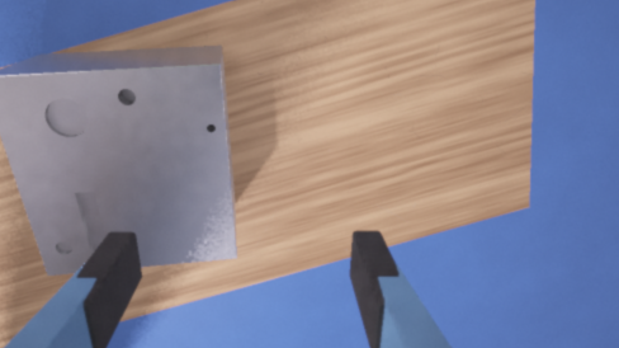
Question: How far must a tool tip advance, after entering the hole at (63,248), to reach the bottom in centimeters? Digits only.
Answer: 0.3

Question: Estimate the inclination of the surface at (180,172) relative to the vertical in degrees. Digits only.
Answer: 90

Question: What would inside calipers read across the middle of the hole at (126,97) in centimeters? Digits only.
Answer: 0.9

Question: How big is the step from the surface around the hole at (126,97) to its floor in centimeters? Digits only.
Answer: 1.0

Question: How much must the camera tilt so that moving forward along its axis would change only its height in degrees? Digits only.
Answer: 28

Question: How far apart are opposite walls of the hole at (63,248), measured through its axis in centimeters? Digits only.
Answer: 1.0

